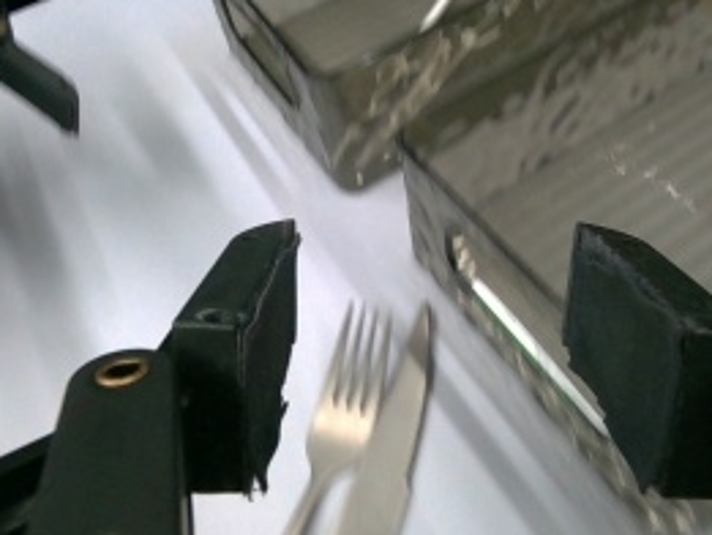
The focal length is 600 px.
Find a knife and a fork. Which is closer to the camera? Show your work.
Knife: at (380, 489), depth ≈ 21.3 cm
Fork: at (350, 391), depth ≈ 23.6 cm
Comparison: 21.3 < 23.6
Closer: knife
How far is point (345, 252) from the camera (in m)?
0.275
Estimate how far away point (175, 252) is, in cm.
28.7
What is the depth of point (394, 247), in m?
0.274
